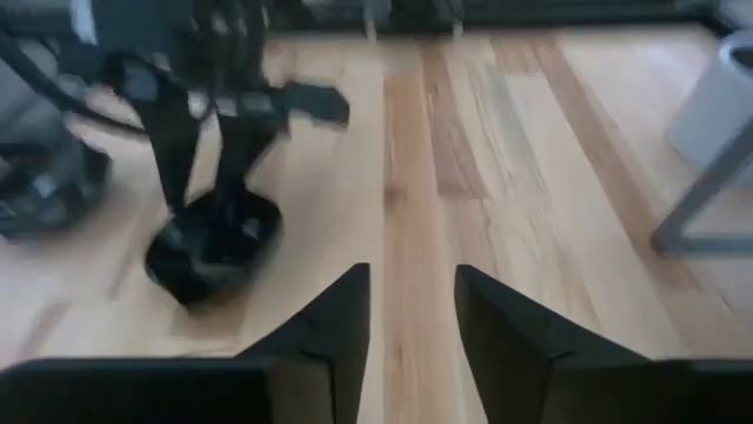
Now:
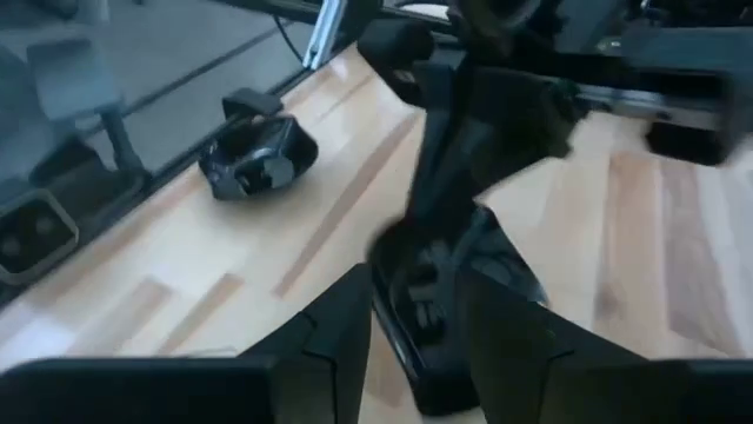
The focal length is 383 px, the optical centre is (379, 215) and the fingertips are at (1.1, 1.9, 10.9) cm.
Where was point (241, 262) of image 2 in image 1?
[61, 287]
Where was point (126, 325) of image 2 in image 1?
out of view
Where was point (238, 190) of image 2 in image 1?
[33, 221]
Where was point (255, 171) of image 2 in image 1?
[47, 200]
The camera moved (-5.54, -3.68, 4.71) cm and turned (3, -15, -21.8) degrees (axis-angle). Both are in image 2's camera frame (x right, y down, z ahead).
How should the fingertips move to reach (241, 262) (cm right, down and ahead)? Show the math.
In image 1: (61, 287)
Lens distortion: small
Without the rotation = (61, 287) rotated by (-3, 15, 21.8) degrees = (194, 207)
Parallax in y = 207 - 262 = -55 px
Pixels from centre = 207 - 215 = -8 px
Depth = (focal length × move down - pixels from centre × move ahead) / parallax = (383 × (-3.68) - (-8) × 4.71) / (-55) = (-1409.44 - (-37.68)) / (-55) = -1371.76 / (-55) = 24.9 cm
Right of the camera = (x - centre x) × depth / focal length = (241 - 379) × 24.9 / 383 = -9.0 cm
Down from the camera = (y - centre y) × depth / focal length = (262 - 215) × 24.9 / 383 = 3.1 cm
Offset = (right, down, depth) - fingertips = (-9.0, 3.1, 24.9) - (1.1, 1.9, 10.9) = (-10.1, 1.2, 14.0) cm
Would the fingertips close on that exact spot? no
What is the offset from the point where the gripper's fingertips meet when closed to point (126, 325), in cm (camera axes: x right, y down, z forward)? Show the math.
In image 1: out of view, so can't triangulate
Depth ≈ 21.8 cm
Right of the camera ≈ -14.6 cm
Down from the camera ≈ 6.4 cm
Offset = (right, down, depth) - fingertips = (-14.6, 6.4, 21.8) - (1.1, 1.9, 10.9) = (-15.7, 4.5, 10.9) cm
Would the fingertips close on that exact spot? no
